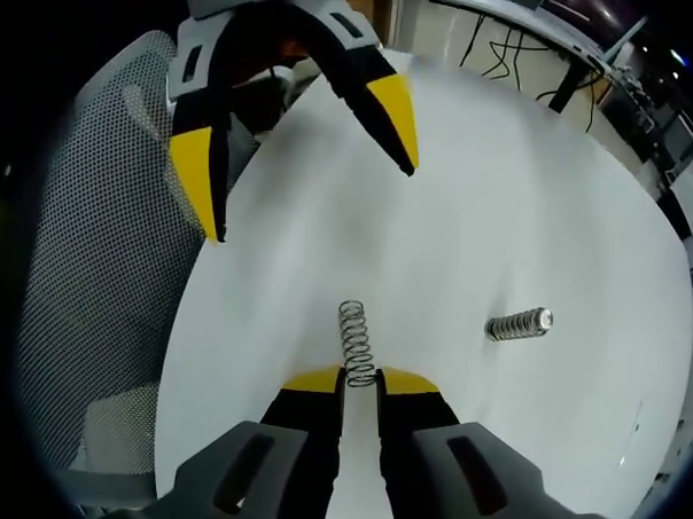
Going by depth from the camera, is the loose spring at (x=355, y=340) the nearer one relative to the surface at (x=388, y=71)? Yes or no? No
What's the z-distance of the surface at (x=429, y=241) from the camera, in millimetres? 167 mm
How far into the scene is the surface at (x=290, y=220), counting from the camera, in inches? 7.0 in
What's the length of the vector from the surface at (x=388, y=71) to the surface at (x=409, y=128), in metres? 0.032 m
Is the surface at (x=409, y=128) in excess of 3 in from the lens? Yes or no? Yes
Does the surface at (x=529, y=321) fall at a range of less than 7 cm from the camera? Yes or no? No
